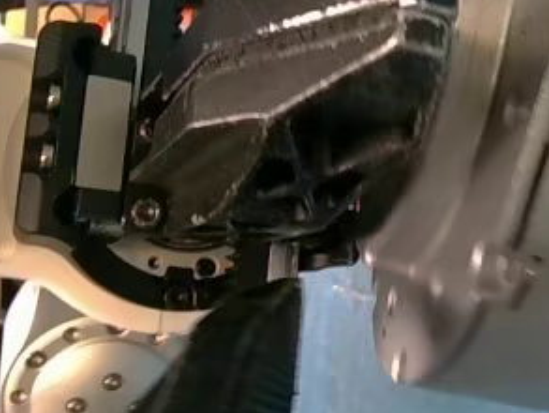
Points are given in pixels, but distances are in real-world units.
Work out how far point <25, 89> is from point <540, 19>.
Answer:
approx. 3.9 inches
Can you tell how far point <480, 265> is from the camera?
Answer:
approx. 3.1 inches
Which one is deeper in the image, point <25, 89> or point <250, 393>?
Answer:
point <25, 89>
distance camera point <59, 55>
Answer:
approx. 5.7 inches
How much distance separates the camera from point <540, 19>?
Answer:
approx. 3.0 inches
Find the real distance, not the image one, between point <480, 265> and point <70, 76>.
Answer:
approx. 3.7 inches
Who's closer to the camera, point <70, 76> or point <512, 74>?
Answer:
point <512, 74>
Q: distance between point <250, 393> and point <59, 55>?
Answer:
approx. 3.6 inches
